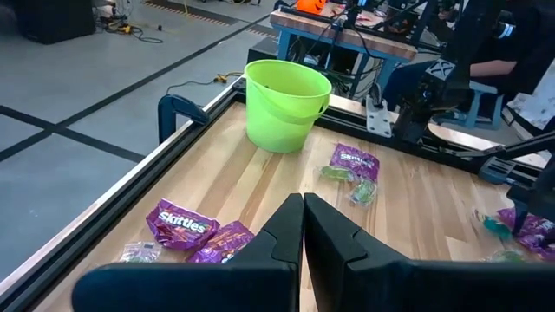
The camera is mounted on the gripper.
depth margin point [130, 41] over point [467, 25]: 2.69 meters.
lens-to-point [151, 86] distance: 2.39 meters.
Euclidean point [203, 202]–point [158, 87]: 2.35 meters.
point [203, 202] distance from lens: 0.37 meters.
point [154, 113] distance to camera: 2.06 meters.
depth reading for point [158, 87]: 2.42 meters.
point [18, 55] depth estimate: 2.39 meters.
